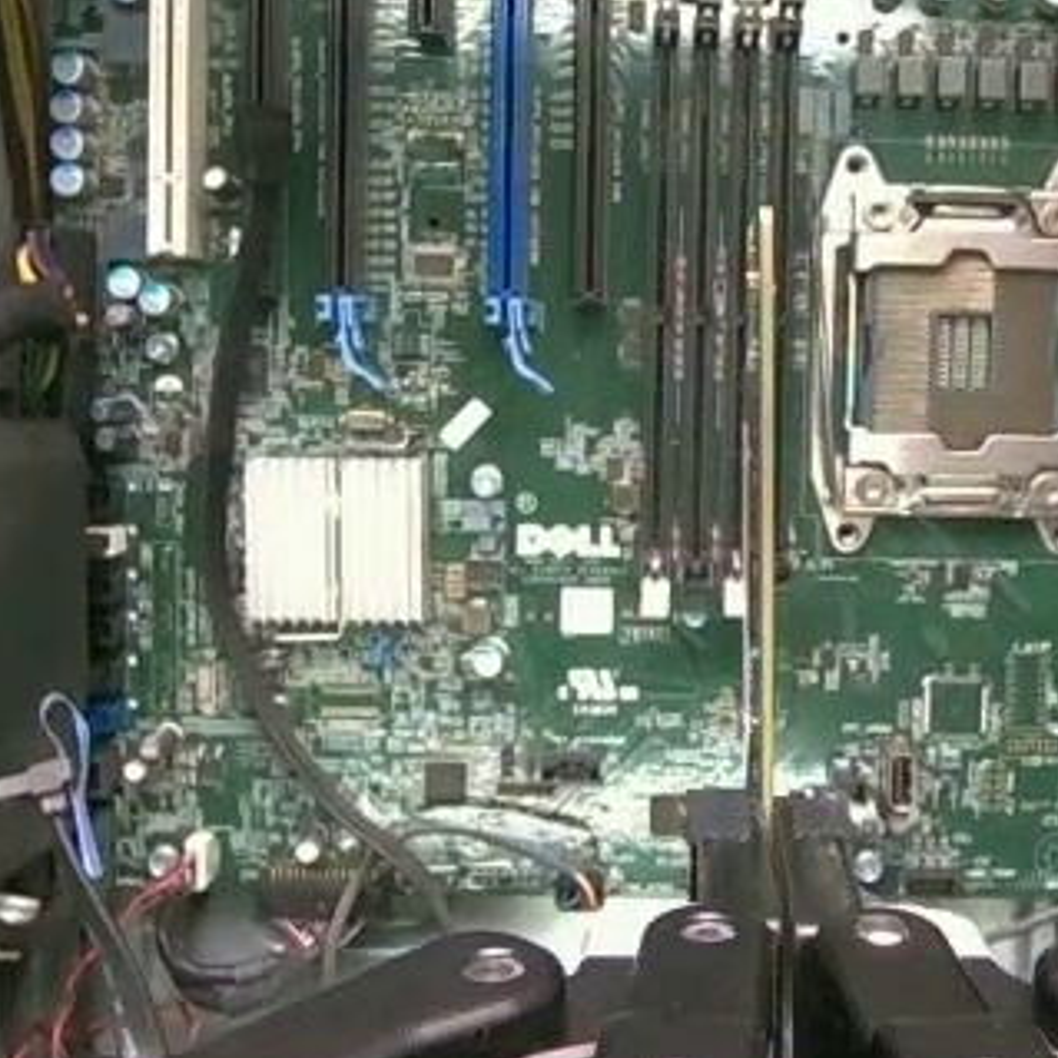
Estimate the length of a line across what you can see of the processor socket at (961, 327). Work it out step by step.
Real size ≈ 8.4 cm
Opposite edges: (958, 514), (965, 186)
Size in pixels = √((965 - 958)² + (514 - 186)²) = 328 px
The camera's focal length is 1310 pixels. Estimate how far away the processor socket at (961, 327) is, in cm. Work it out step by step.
Depth = focal length · real size / size in pixels = 1310 · 8.4 / 328 = 33.5 cm
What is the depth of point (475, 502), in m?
0.337
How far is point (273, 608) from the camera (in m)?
0.329
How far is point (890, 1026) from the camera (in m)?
0.093
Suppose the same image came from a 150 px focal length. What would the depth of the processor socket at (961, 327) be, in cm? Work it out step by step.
Depth = focal length · real size / size in pixels = 150 · 8.4 / 328 = 3.8 cm
